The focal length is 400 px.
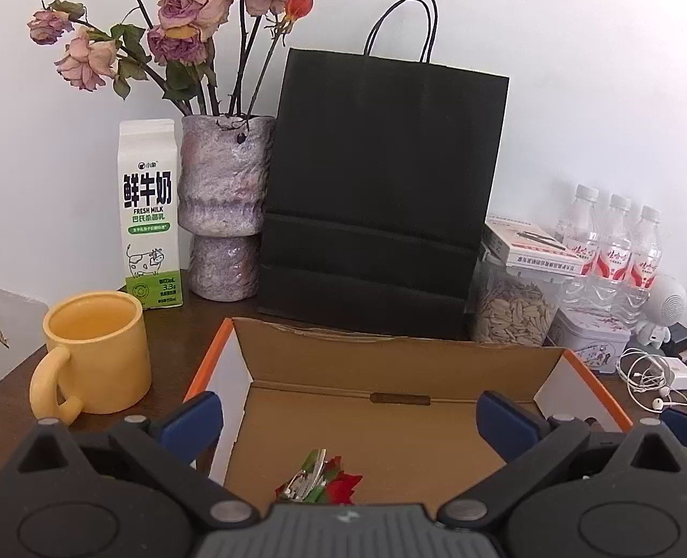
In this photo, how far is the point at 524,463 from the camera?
0.230 feet

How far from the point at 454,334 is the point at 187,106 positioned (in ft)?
1.463

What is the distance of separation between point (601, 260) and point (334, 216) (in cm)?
38.3

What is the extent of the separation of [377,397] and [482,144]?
11.33 inches

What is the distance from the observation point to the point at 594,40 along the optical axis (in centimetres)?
42.3

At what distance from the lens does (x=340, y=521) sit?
0.055 m

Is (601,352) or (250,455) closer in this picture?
(250,455)

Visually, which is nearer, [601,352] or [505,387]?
[505,387]

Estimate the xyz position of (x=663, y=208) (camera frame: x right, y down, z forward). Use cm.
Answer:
(51.4, -12.0, 48.7)

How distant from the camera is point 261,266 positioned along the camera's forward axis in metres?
0.494

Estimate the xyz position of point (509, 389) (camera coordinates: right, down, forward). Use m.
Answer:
(0.170, 0.112, 0.374)

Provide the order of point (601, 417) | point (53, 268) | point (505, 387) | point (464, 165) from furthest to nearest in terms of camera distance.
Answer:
1. point (53, 268)
2. point (464, 165)
3. point (505, 387)
4. point (601, 417)

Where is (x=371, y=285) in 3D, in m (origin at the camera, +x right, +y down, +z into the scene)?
(0.033, 0.008, 0.481)

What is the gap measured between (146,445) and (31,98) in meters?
0.860

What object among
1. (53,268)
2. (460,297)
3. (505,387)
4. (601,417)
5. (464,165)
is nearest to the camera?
(601,417)

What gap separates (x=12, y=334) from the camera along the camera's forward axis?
0.776m

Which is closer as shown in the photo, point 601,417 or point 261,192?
point 601,417

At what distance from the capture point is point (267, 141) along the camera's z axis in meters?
0.463

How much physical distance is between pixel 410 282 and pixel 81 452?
16.88 inches

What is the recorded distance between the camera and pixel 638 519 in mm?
44

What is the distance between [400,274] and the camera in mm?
472

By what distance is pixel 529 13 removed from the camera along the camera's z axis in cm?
43.0

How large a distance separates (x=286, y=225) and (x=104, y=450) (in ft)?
1.340
